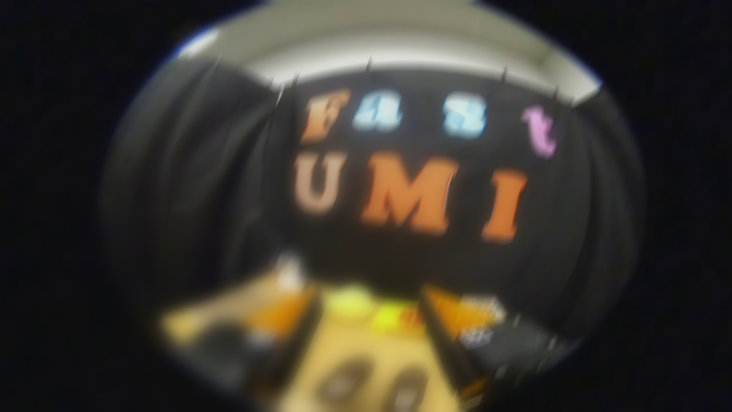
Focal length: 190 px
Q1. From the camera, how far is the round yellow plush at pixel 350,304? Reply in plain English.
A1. The z-distance from the camera to the round yellow plush at pixel 350,304 is 54.6 cm.

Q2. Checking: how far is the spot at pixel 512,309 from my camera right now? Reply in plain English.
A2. The depth of the spot at pixel 512,309 is 59.3 cm.

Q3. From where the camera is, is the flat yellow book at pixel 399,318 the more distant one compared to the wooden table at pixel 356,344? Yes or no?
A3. Yes

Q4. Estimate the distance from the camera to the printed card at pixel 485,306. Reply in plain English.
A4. The printed card at pixel 485,306 lies at roughly 51.3 cm from the camera.

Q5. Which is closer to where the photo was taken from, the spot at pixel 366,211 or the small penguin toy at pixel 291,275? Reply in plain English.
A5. Of the small penguin toy at pixel 291,275 and the spot at pixel 366,211, the one nearer the lens is the small penguin toy at pixel 291,275.

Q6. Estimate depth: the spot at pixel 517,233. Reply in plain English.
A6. The z-distance from the camera to the spot at pixel 517,233 is 60.7 cm.

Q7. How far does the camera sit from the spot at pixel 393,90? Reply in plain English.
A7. In this image, the depth of the spot at pixel 393,90 is roughly 76.3 cm.

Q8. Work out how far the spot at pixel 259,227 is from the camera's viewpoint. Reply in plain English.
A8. The scene depth at the spot at pixel 259,227 is 107.1 cm.

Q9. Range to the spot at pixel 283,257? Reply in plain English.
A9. The scene depth at the spot at pixel 283,257 is 67.8 cm.

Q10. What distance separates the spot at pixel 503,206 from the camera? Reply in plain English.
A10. Relative to the camera, the spot at pixel 503,206 sits at a depth of 62.9 cm.

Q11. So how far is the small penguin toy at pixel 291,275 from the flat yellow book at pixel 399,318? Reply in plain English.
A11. A straight line from the small penguin toy at pixel 291,275 to the flat yellow book at pixel 399,318 would be 45.4 cm long.

